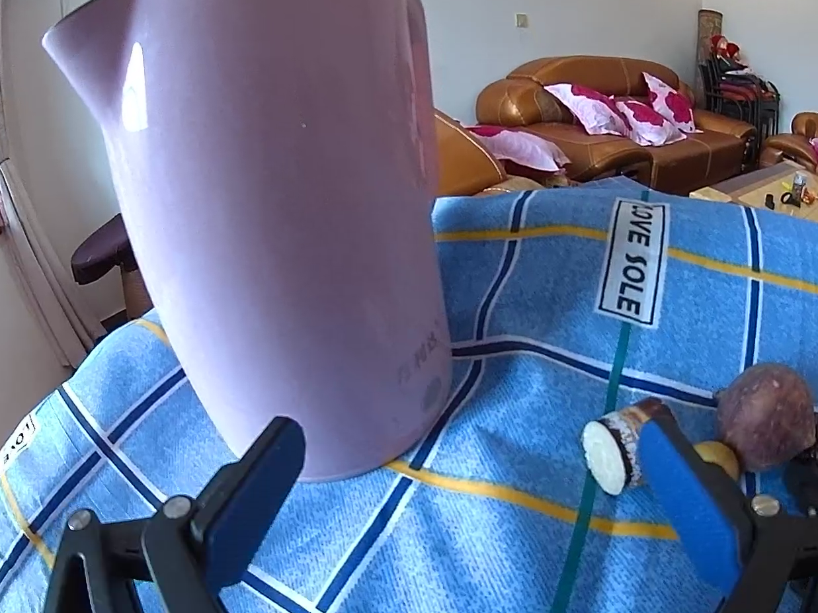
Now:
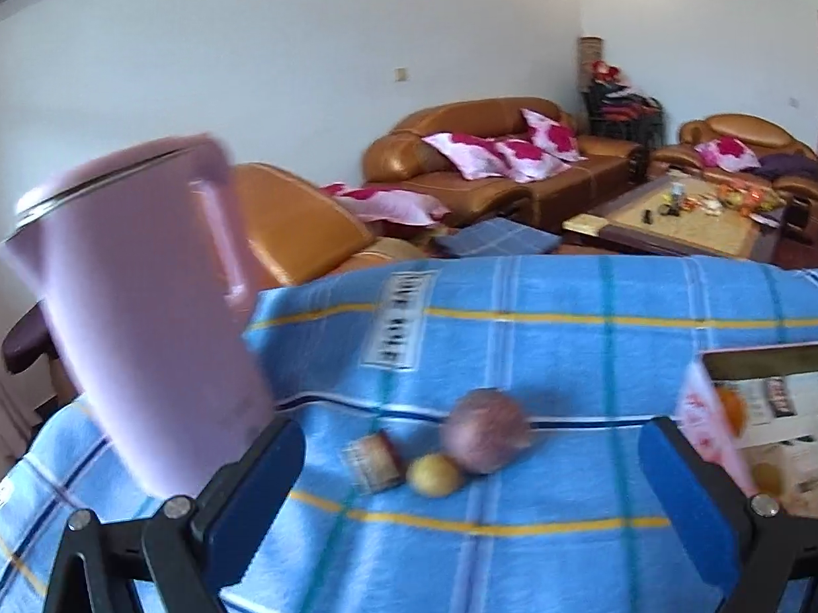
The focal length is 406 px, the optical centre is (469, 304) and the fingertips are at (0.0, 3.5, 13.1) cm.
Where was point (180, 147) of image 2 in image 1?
out of view
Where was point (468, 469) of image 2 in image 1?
[744, 464]
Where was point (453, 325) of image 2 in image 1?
[700, 275]
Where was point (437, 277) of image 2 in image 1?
[671, 212]
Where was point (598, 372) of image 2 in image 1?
out of view
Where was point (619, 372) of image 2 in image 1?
out of view
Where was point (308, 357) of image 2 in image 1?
[502, 289]
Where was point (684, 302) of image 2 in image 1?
out of view
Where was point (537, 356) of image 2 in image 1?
[786, 330]
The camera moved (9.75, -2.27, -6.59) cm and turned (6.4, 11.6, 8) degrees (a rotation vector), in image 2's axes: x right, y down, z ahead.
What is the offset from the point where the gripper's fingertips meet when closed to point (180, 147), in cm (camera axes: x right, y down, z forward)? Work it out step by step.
In image 1: out of view, so can't triangulate
Estimated depth ≈ 18.0 cm
Right of the camera ≈ -17.0 cm
Down from the camera ≈ -9.3 cm
From the fingertips = (right, down, depth) − fingertips = (-17.0, -9.3, 18.0) − (0.0, 3.5, 13.1) = (-17.0, -12.8, 4.9) cm
If I closed now, would that point be between the fingertips? no
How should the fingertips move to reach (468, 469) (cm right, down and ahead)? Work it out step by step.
In image 1: (744, 464)
Lens distortion: too large to triangulate
Estimated depth ≈ 20.6 cm
Right of the camera ≈ -0.1 cm
Down from the camera ≈ 8.9 cm
From the fingertips = (right, down, depth) − fingertips = (-0.1, 8.9, 20.6) − (0.0, 3.5, 13.1) = (-0.1, 5.4, 7.5) cm
If I closed now, would that point be between the fingertips? no
